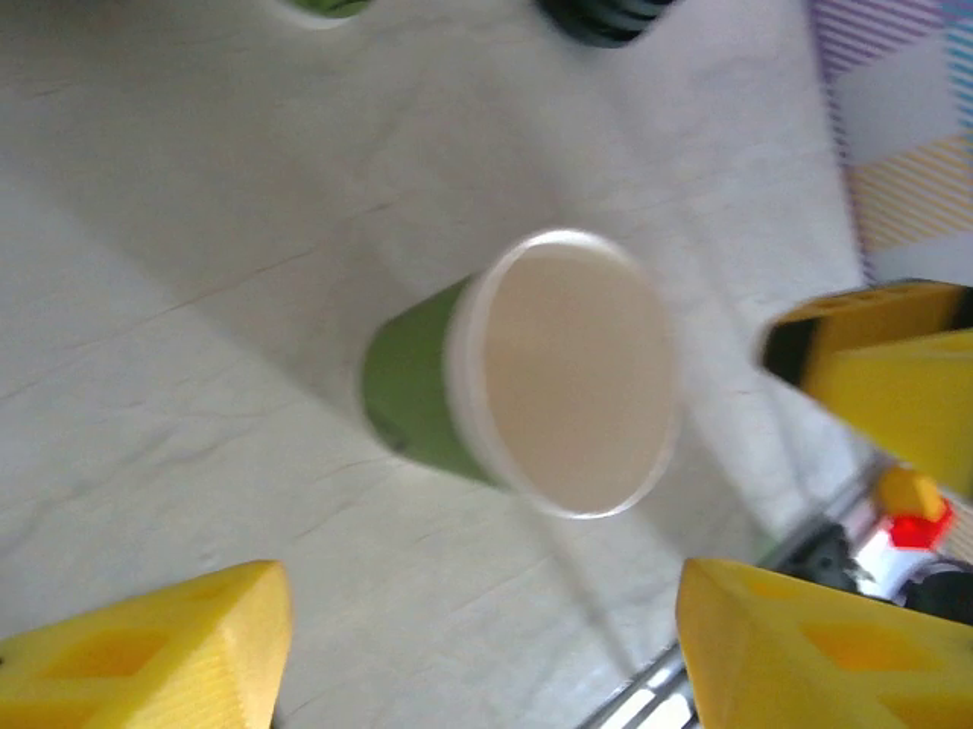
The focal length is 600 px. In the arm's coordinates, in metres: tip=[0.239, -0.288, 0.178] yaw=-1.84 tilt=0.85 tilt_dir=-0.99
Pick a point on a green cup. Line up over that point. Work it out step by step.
Green cup: pixel (525, 380)
Spot straight below the gripper: (221, 515)
Gap right in the image ≈ 0.106 m
Gap up in the image ≈ 0.052 m
Image right, in the arm's axes = (cos(yaw), sin(yaw)) = (cos(-1.84), sin(-1.84)) = (-0.266, -0.964)
Image up, in the arm's axes = (-sin(yaw), cos(yaw)) = (0.964, -0.266)
Move = gap right * image right + gap up * image up = 0.106 * (-0.266, -0.964) + 0.052 * (0.964, -0.266) = (0.022, -0.116) m
New position = tip + move = (0.239, -0.288) + (0.022, -0.116) = (0.261, -0.404) m
Length of the move = sqrt(0.022^2 + (-0.116)^2) = 0.118 m
Lined up to begin with (within 0.02 m)? 0.118 >= 0.02, so no
